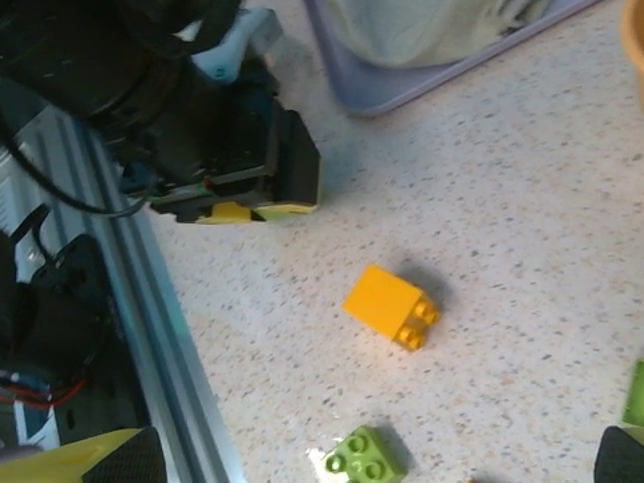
In the gripper's frame of reference, is the small green brick @ 360,460 up or down from the jaws' axis, and how much? In cm, please.
=> down: 14
What distance along the pointing axis separates the jaws from the yellow brick @ 392,305? In cm, please. Digits only.
=> 18
Along the tool's pointing axis, how far past the tip is the small green brick @ 360,460? In cm, please. Digits only.
=> 13
